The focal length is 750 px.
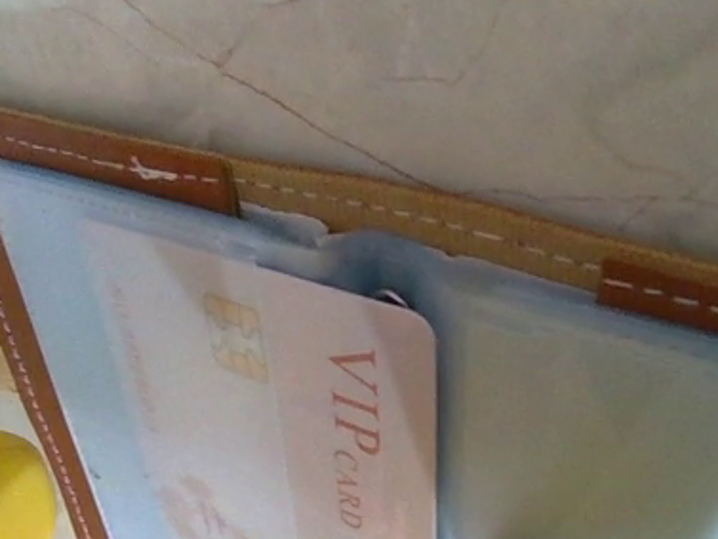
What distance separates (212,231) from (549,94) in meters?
0.042

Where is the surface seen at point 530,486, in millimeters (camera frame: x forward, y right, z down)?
(83, 19, 25)

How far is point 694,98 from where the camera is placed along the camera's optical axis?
6.3cm

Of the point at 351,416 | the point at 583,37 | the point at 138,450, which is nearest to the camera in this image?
the point at 583,37

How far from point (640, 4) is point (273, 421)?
0.066 m

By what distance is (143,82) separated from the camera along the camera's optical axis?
0.095 meters

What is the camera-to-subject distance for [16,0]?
9.9 cm

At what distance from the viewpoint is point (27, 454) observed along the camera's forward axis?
0.110 m

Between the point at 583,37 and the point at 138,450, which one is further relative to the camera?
the point at 138,450

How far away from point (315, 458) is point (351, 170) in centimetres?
3.8

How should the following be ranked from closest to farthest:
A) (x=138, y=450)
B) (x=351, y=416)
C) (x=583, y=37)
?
(x=583, y=37) < (x=351, y=416) < (x=138, y=450)

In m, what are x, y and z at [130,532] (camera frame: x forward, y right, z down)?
(0.139, -0.043, 0.049)

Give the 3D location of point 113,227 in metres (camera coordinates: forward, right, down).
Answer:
(0.099, -0.032, -0.005)

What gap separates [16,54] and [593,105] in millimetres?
78

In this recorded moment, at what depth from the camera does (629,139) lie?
68 mm

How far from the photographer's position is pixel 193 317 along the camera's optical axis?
98 mm

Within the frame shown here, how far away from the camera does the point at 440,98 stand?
0.075m

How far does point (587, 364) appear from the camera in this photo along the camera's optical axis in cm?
7.3

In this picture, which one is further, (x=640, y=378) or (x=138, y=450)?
(x=138, y=450)

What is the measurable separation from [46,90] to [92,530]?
0.090 m

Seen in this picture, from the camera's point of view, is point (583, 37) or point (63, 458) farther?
point (63, 458)

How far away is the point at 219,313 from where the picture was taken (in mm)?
95

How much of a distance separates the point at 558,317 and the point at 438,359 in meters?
0.015
